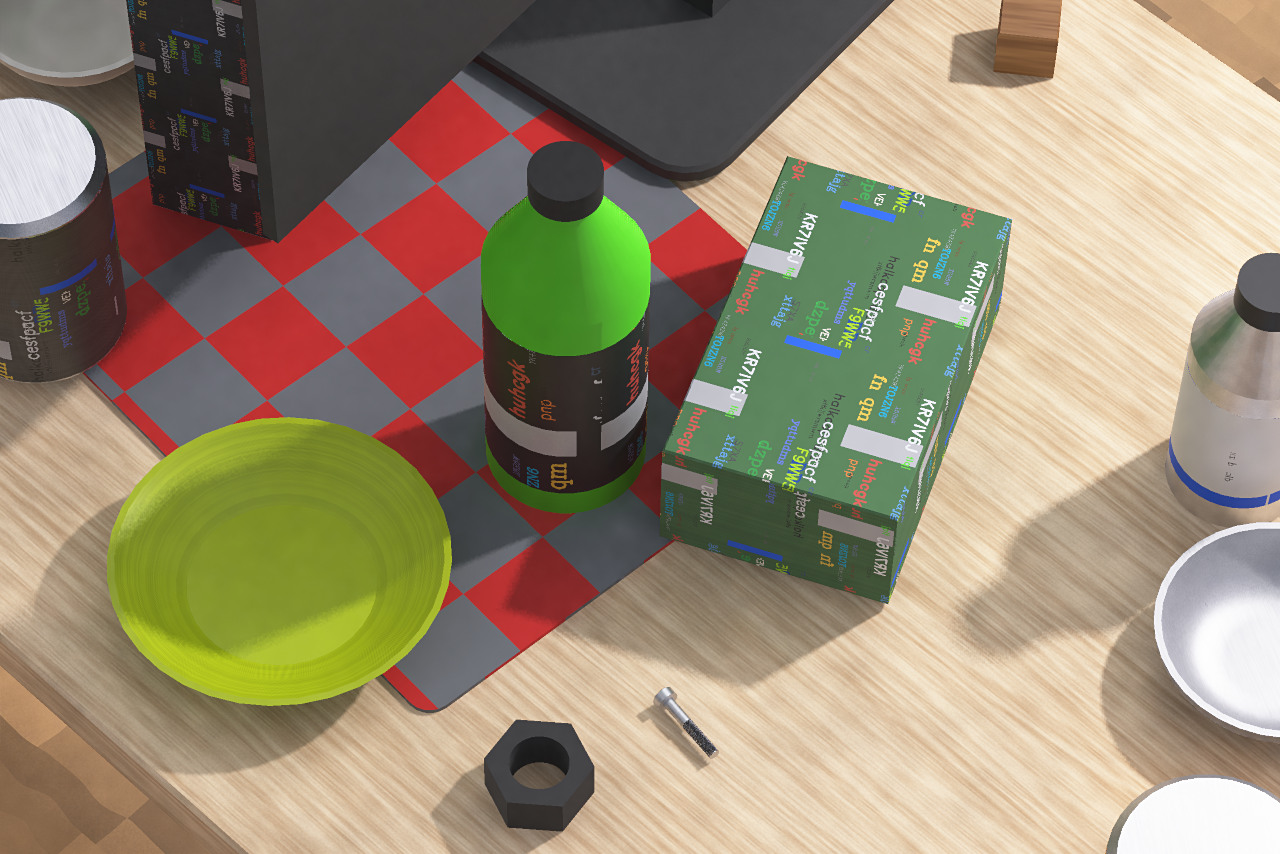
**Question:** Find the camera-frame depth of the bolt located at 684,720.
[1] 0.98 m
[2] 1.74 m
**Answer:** 2

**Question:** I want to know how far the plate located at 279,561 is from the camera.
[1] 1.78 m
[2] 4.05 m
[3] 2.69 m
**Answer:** 1

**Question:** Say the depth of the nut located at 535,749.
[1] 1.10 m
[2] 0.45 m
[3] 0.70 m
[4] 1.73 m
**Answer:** 4

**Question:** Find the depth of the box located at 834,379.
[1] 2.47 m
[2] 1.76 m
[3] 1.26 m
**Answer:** 2

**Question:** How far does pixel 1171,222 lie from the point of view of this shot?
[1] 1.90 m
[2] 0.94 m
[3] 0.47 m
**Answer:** 1

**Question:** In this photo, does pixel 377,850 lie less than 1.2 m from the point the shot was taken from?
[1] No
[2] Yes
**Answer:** 1

